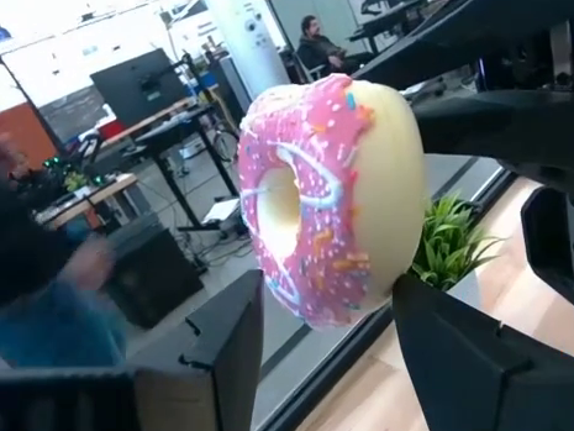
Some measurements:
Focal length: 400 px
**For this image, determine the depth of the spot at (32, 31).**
3.30 meters.

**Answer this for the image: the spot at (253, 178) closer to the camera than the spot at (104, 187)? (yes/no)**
Yes.

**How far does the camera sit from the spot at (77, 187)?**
2.51 meters.

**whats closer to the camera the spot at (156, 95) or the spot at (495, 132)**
The spot at (495, 132).

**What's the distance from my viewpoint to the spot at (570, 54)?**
0.11 meters.

